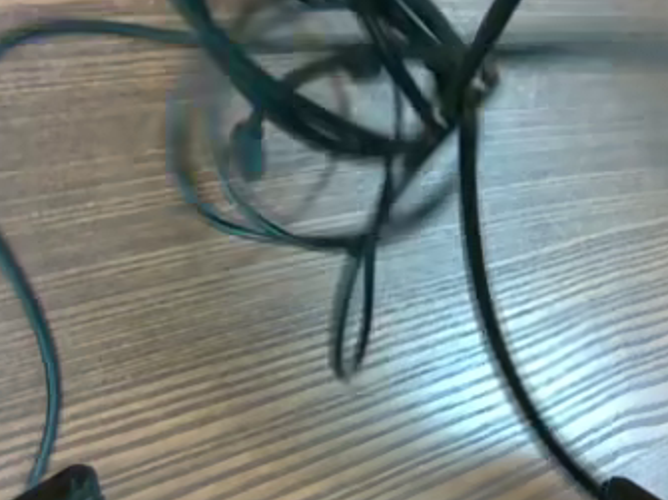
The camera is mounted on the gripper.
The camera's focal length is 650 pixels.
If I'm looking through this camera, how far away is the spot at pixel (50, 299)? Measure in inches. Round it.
about 8 in

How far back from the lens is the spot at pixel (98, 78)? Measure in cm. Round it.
about 21 cm

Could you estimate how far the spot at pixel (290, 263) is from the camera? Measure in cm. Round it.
about 25 cm

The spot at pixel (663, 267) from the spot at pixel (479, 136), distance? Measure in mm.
about 159 mm

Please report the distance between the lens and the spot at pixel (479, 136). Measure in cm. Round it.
about 28 cm

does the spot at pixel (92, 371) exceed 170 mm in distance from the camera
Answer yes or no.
yes

